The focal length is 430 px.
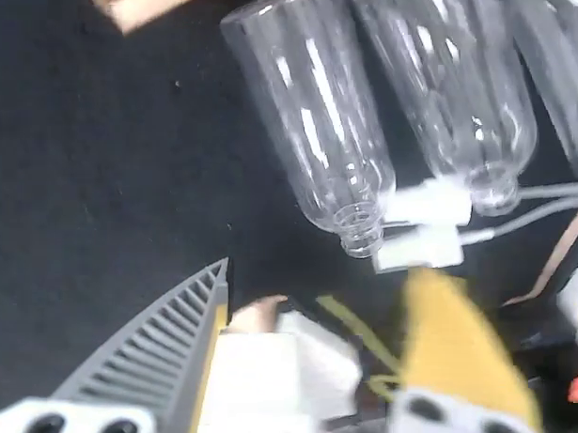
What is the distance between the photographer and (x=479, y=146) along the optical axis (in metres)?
0.181

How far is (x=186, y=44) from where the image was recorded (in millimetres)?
169

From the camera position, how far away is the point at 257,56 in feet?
0.553

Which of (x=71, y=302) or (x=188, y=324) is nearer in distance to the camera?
(x=188, y=324)

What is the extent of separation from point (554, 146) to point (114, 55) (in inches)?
7.68

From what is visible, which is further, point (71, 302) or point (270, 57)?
point (71, 302)

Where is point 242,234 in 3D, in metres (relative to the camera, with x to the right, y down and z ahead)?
(-0.023, 0.009, 0.216)

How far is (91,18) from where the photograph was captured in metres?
0.163

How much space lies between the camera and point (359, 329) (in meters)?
0.253

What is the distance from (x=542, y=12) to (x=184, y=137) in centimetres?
15.3

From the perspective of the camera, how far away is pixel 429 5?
0.157 metres

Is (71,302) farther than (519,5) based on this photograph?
Yes

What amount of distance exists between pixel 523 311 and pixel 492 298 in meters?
0.023

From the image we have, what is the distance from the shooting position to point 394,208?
20.1cm

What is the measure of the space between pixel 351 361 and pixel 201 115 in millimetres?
160

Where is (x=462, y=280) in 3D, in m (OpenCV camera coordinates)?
(0.094, 0.034, 0.235)

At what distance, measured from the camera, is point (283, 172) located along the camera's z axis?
0.200m
